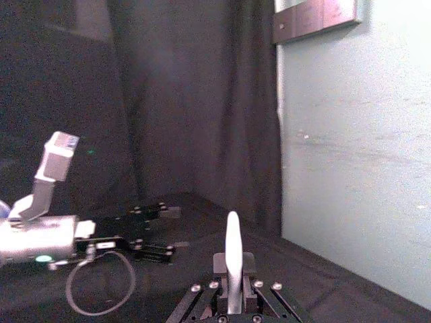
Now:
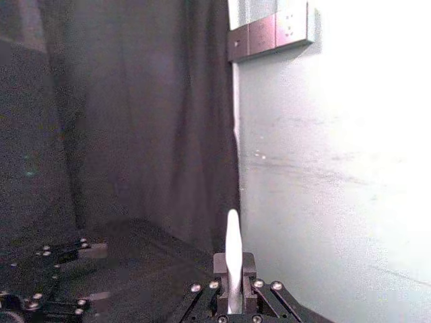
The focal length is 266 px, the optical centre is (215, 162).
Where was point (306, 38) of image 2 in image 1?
[354, 18]
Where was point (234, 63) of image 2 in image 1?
[279, 45]
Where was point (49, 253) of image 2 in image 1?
[140, 211]
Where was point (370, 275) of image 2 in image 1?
[409, 249]
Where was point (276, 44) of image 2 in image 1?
[323, 25]
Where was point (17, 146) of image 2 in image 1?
[93, 127]
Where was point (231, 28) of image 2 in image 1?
[277, 11]
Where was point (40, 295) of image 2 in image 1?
[141, 240]
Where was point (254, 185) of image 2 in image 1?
[295, 163]
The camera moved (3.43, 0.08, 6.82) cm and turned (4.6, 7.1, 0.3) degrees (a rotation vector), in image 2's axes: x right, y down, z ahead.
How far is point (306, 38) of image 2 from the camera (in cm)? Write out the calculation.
In image 1: (354, 18)
Lens distortion: small
Without the rotation = (354, 18) rotated by (-4.6, -7.1, -0.3) degrees = (310, 51)
Shift in y = 51 - 38 = 13 px
Pixels from centre = 51 - 162 = -111 px
Depth = (focal length * move down - pixels from centre * move ahead) / shift = (266 * 0.08 - (-111) * 6.82) / 13 = (21.28 - (-757.02)) / 13 = 778.3 / 13 = 59.9 cm
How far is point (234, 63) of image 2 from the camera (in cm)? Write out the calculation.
In image 1: (279, 45)
Lens distortion: small
Without the rotation = (279, 45) rotated by (-4.6, -7.1, -0.3) degrees = (243, 72)
Shift in x = 243 - 234 = 9 px, too small to triangulate
Depth: about 79.2 cm
